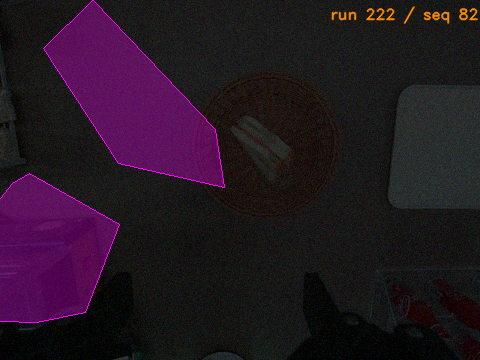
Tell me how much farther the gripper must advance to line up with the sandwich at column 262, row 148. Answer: about 0.378m
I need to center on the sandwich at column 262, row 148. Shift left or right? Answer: right
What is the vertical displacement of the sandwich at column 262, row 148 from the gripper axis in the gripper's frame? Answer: 0.055m up
